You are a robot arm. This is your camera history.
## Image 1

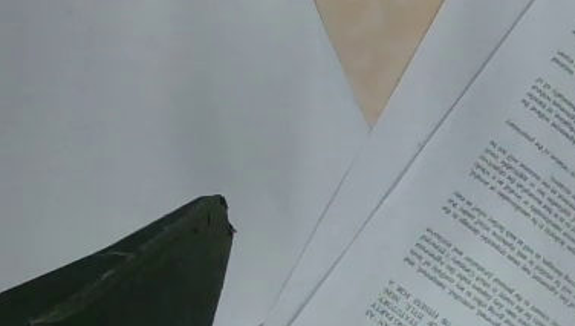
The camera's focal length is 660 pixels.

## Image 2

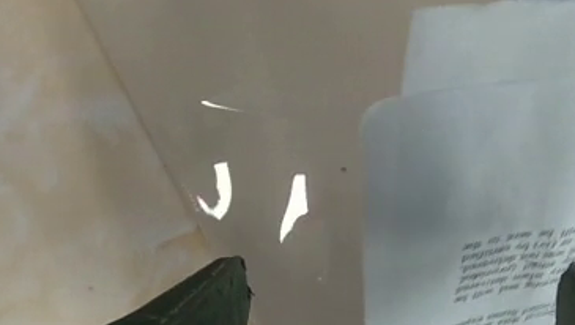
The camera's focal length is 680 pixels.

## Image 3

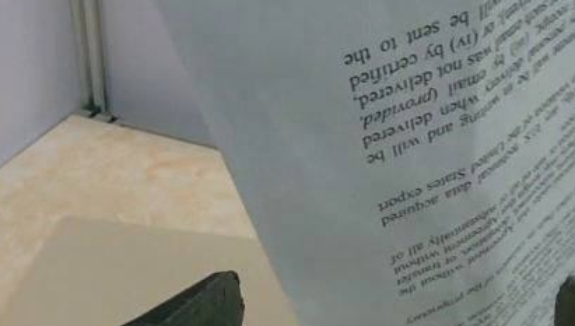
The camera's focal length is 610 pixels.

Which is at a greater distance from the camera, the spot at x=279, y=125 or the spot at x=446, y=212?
spot at x=446, y=212
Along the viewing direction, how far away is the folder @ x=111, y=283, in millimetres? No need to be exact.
628
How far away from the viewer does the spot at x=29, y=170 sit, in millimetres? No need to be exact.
778
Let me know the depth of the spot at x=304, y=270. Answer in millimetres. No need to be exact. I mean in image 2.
288
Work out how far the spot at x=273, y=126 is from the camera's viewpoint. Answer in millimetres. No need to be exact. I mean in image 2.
287
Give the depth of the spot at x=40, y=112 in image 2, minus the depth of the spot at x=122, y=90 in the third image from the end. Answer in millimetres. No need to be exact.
-70
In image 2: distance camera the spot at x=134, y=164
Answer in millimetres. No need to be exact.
262
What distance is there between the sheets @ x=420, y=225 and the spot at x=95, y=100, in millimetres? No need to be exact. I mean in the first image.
160
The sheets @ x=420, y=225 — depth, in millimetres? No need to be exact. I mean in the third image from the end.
313
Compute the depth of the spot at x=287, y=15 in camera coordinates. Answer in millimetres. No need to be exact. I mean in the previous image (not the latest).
293
